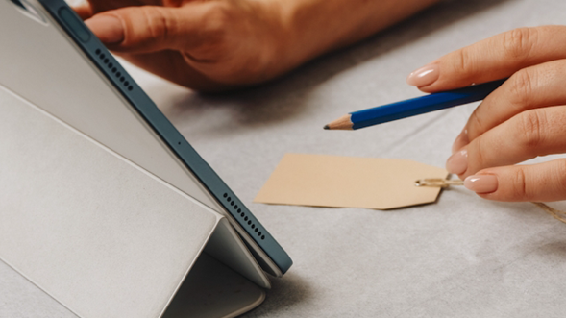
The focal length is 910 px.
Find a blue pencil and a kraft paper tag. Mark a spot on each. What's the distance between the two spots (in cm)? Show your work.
Blue pencil: pixel (484, 88), depth ≈ 36.2 cm
Kraft paper tag: pixel (350, 183), depth ≈ 39.8 cm
Gap in the image plane ≈ 6.8 cm
Depth gap = 39.8 - 36.2 = 3.6 cm
Straight-line distance = √(gap in the image plane² + depth gap²) = √(6.8² + 3.6²) = 7.7 cm
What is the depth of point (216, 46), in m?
0.443
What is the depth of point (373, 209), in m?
0.382
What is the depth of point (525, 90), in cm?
34.2
